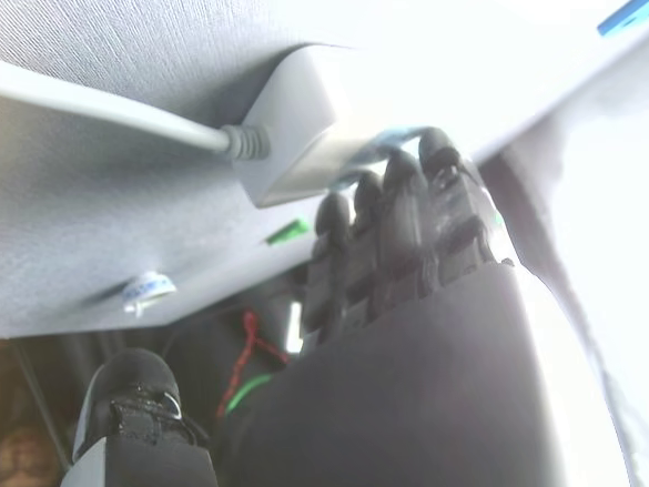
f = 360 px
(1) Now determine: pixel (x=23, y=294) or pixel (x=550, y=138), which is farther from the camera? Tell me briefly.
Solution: Pixel (x=550, y=138) is the farther one.
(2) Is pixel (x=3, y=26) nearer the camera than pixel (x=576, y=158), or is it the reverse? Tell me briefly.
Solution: It's pixel (x=3, y=26).
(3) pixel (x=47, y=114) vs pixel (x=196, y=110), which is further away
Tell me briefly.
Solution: That would be pixel (x=196, y=110).
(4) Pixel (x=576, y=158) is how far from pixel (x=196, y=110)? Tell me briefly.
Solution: 54.2 cm
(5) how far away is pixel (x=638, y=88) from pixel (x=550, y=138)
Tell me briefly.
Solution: Best guess: 12.4 cm.
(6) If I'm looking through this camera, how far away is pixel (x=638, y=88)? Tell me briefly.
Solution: It's about 40.0 cm away.
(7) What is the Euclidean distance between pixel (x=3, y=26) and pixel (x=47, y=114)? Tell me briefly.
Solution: Approximately 3.3 cm.
